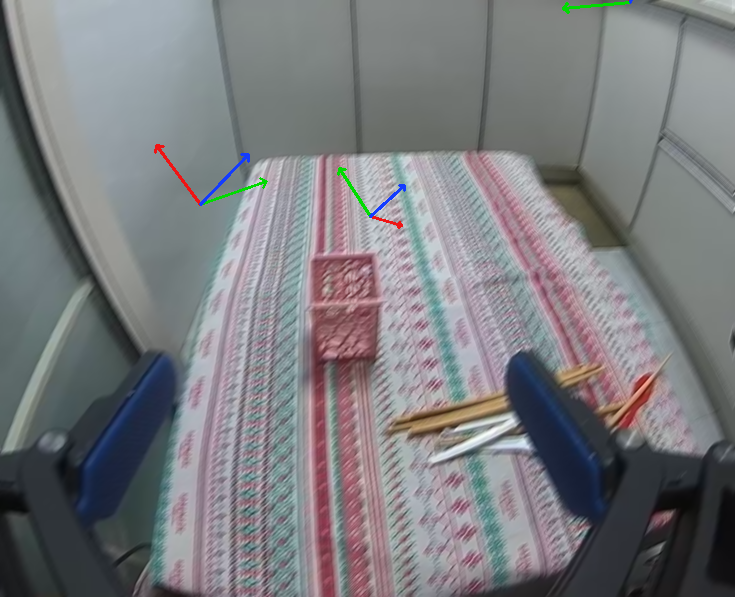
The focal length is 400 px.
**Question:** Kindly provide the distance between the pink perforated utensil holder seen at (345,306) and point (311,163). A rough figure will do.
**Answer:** 51 cm

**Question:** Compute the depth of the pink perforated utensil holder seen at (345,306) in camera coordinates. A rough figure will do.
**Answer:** 39 cm

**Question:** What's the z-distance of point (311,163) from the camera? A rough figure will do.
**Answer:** 79 cm

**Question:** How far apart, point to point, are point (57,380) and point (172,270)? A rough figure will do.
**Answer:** 52 cm

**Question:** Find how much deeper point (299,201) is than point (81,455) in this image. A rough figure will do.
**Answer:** 63 cm

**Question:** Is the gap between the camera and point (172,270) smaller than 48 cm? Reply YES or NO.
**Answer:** NO

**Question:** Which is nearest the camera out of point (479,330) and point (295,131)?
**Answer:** point (479,330)

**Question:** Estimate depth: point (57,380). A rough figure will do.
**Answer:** 30 cm

